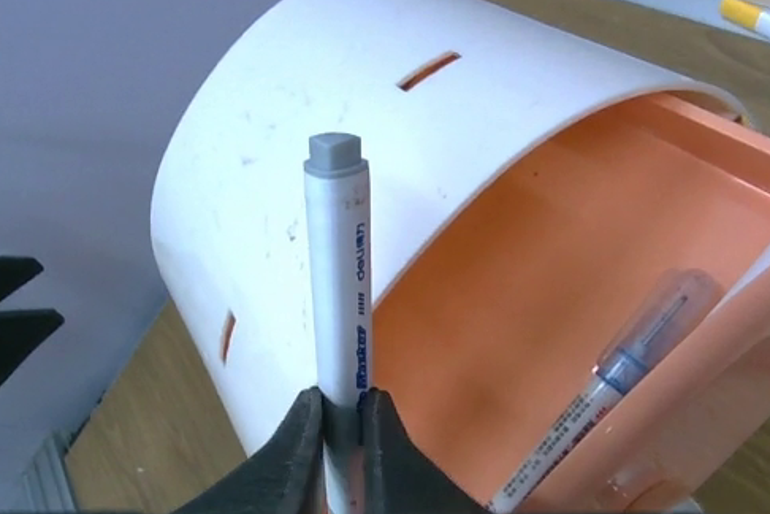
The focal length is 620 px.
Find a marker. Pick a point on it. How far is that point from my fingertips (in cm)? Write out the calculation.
Where the fingertips would meet: pixel (348, 404), depth ≈ 14.9 cm
Marker: pixel (335, 167), depth ≈ 11.3 cm
Forward = object depth - fingertip depth = 11.3 - 14.9 = -3.6 cm
Right of the fingertips ≈ -0.1 cm
Down from the fingertips ≈ -4.8 cm
Distance = √(forward² + right² + down²) = √((-3.6)² + (-0.1)² + (-4.8)²) = 6.0 cm
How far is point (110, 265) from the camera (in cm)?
70.7
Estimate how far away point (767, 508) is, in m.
0.31
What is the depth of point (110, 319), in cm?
74.6
